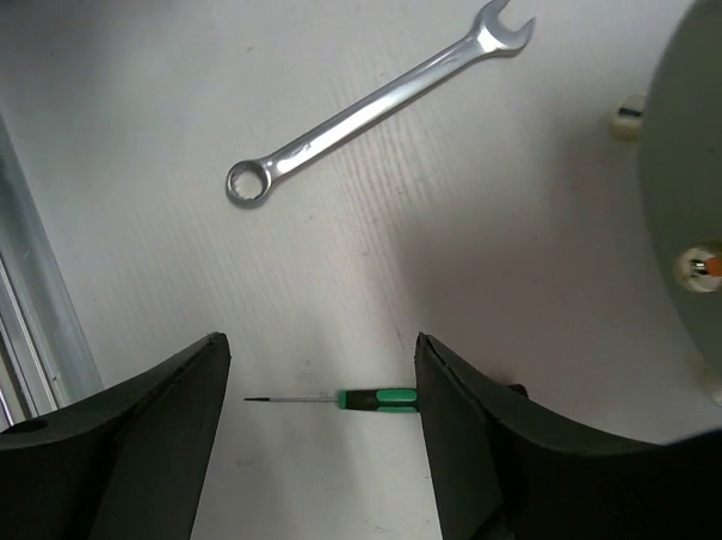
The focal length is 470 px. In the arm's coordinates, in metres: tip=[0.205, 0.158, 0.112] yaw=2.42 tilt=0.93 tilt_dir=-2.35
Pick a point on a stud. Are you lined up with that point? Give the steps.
Stud: pixel (698, 270)
Going straight down, the gripper lands at: (313, 331)
Offset right in the picture ≈ 0.164 m
Offset up in the picture ≈ 0.031 m
Picture right, in the arm's axes = (cos(yaw), sin(yaw)) = (cos(2.42), sin(2.42)) = (-0.751, 0.661)
Picture up, in the arm's axes = (-sin(yaw), cos(yaw)) = (-0.661, -0.751)
Move = offset right × picture right + offset up × picture up = 0.164 × (-0.751, 0.661) + 0.031 × (-0.661, -0.751) = (-0.144, 0.085) m
New position = tip + move = (0.205, 0.158) + (-0.144, 0.085) = (0.061, 0.243) m
Distance to move = √((-0.144)² + 0.085²) = 0.167 m
Lined up (within 0.02 m)? 0.167 ≥ 0.02, so no
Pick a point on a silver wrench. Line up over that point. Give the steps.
Silver wrench: pixel (376, 101)
Going straight down, the gripper lands at: (313, 331)
Offset right in the picture ≈ 0.031 m
Offset up in the picture ≈ 0.123 m
Picture right, in the arm's axes = (cos(yaw), sin(yaw)) = (cos(2.42), sin(2.42)) = (-0.751, 0.661)
Picture up, in the arm's axes = (-sin(yaw), cos(yaw)) = (-0.661, -0.751)
Move = offset right × picture right + offset up × picture up = 0.031 × (-0.751, 0.661) + 0.123 × (-0.661, -0.751) = (-0.105, -0.072) m
New position = tip + move = (0.205, 0.158) + (-0.105, -0.072) = (0.100, 0.086) m
Distance to move = √((-0.105)² + (-0.072)²) = 0.127 m
Lined up to begin with (within 0.02 m)? 0.127 ≥ 0.02, so no
